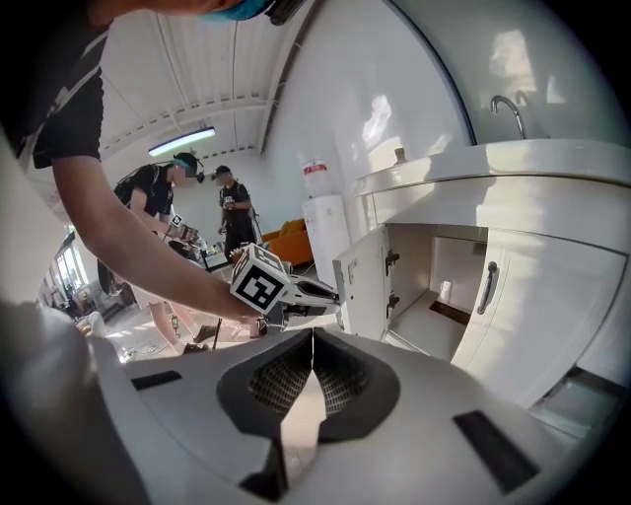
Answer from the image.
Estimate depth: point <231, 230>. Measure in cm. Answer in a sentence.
It's 187.1 centimetres away.
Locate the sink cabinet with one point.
<434, 281>
